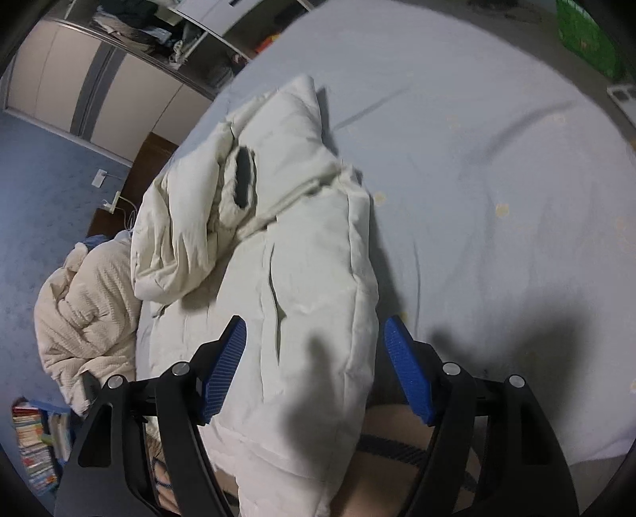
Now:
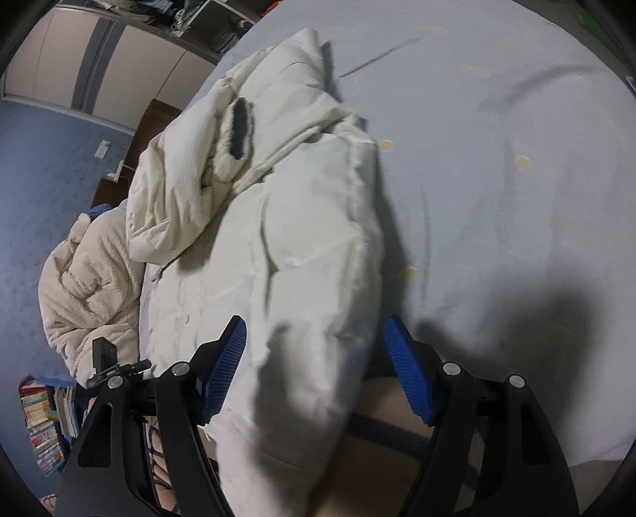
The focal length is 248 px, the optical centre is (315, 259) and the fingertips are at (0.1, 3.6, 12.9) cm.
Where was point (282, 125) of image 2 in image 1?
[284, 178]
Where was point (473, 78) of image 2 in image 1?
[458, 129]
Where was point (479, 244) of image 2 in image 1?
[463, 289]
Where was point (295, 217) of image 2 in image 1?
[300, 268]
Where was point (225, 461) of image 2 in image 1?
[246, 484]
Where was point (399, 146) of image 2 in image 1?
[391, 200]
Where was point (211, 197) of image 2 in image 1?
[216, 242]
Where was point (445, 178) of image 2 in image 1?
[432, 231]
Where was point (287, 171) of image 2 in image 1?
[290, 223]
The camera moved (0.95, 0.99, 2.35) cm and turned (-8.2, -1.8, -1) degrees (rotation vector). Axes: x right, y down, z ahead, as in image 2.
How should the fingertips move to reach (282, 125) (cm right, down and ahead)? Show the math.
Match in image 1: (284, 178)
Lens distortion: too large to triangulate
Depth by eye ≈ 23.3 cm
Right of the camera ≈ -3.5 cm
Down from the camera ≈ -14.1 cm
Offset = (right, down, depth) - fingertips = (-3.5, -14.1, 23.3) - (0.1, 3.6, 12.9) = (-3.6, -17.7, 10.4) cm
Would the fingertips close on that exact spot? no
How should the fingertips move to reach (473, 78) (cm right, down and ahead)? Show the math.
Match in image 1: (458, 129)
Lens distortion: too large to triangulate
Depth by eye ≈ 14.1 cm
Right of the camera ≈ 14.1 cm
Down from the camera ≈ -16.1 cm
Offset = (right, down, depth) - fingertips = (14.1, -16.1, 14.1) - (0.1, 3.6, 12.9) = (14.0, -19.7, 1.2) cm
Would the fingertips close on that exact spot? no
